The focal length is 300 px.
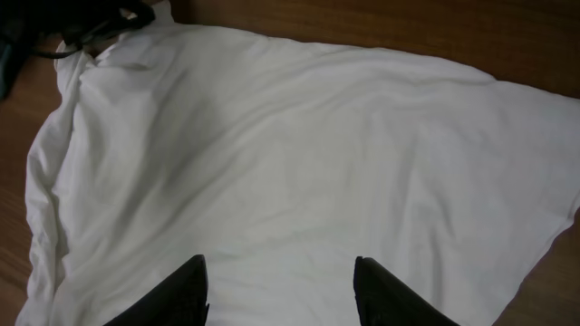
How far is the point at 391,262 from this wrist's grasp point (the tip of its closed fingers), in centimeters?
26.0

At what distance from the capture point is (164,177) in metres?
0.388

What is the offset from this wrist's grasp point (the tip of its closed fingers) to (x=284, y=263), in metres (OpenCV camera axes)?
(-0.003, 0.083, 0.249)

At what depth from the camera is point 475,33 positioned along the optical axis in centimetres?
31.9

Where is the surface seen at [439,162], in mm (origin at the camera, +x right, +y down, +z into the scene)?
(164, 0, 315)

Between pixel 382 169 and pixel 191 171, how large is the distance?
0.236m

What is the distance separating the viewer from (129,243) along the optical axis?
39.1cm

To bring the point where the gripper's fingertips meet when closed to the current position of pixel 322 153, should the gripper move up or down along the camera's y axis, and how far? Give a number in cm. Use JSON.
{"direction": "up", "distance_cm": 4.5}

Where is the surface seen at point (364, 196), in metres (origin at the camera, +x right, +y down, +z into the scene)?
(0.087, 0.038, 0.329)

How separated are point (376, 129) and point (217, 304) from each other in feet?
0.929

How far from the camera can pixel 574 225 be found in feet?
0.930

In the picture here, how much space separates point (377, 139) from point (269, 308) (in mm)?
232

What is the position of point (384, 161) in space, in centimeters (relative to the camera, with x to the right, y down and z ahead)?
(10.9, -0.1, 32.7)

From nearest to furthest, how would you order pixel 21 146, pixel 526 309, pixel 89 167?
1. pixel 526 309
2. pixel 89 167
3. pixel 21 146

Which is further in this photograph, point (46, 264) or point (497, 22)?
point (46, 264)

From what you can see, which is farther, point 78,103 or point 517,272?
point 78,103

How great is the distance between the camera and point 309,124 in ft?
1.151

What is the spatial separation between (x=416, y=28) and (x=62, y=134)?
0.496m

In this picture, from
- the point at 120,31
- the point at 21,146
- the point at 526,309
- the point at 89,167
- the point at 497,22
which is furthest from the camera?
the point at 21,146

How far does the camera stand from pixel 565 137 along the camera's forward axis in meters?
0.291

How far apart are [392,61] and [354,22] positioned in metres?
0.068

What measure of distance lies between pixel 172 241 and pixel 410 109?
331 millimetres

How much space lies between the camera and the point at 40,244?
419 millimetres

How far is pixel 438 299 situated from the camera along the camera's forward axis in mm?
303

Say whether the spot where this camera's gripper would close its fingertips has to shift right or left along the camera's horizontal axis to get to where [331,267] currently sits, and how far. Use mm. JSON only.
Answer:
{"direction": "right", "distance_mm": 50}

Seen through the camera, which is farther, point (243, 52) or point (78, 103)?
point (78, 103)

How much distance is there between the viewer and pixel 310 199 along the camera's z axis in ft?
1.125
